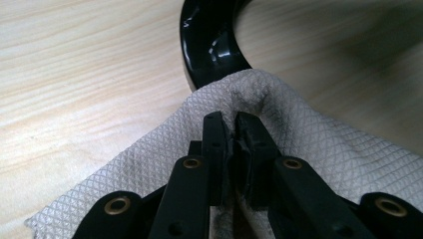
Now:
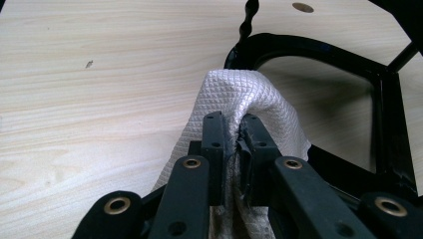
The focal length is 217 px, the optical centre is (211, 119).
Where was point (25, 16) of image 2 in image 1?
out of view
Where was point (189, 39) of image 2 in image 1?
out of view
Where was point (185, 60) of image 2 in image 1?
[121, 13]
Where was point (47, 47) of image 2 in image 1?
out of view
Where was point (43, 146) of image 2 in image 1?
out of view
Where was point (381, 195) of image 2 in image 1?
on the gripper
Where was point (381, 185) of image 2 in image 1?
out of view
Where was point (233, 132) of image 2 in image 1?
moved
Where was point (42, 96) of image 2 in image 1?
out of view
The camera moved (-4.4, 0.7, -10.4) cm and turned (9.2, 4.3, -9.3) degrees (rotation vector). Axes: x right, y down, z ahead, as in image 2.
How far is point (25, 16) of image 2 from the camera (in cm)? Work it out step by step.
In image 1: out of view, so can't triangulate
Depth: about 31.2 cm
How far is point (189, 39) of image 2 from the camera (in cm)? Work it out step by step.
In image 1: out of view, so can't triangulate
Depth: about 33.5 cm
